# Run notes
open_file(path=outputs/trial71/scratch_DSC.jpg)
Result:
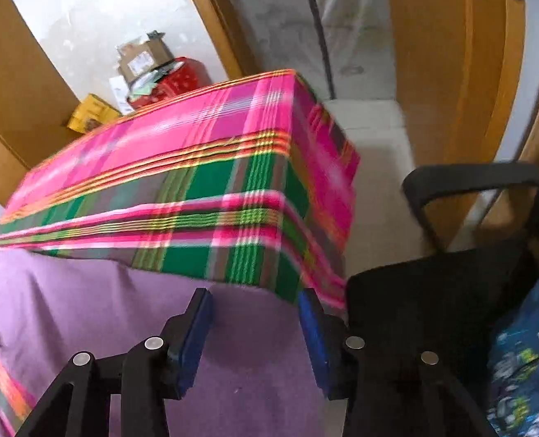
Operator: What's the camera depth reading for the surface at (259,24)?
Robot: Approximately 1013 mm
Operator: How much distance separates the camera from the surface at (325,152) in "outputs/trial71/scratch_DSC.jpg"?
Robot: Approximately 317 mm
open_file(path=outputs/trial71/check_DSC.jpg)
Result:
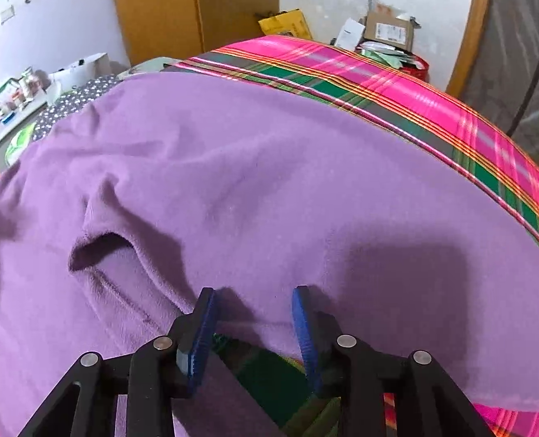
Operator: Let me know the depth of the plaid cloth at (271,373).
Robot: Approximately 107 mm
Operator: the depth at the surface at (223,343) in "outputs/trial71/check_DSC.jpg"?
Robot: Approximately 115 mm
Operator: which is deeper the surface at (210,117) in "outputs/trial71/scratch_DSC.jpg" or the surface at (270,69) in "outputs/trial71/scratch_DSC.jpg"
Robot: The surface at (270,69) in "outputs/trial71/scratch_DSC.jpg"
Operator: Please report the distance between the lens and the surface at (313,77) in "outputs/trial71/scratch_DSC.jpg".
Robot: Approximately 1271 mm
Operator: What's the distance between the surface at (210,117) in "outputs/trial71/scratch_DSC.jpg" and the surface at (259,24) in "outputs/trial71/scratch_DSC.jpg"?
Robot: Approximately 1173 mm
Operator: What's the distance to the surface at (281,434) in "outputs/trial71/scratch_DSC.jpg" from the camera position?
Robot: Approximately 90 mm
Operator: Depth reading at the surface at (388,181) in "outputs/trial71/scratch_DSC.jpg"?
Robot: Approximately 1012 mm
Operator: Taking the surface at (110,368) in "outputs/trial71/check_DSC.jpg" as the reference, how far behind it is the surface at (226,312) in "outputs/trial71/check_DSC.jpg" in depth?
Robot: Approximately 57 mm
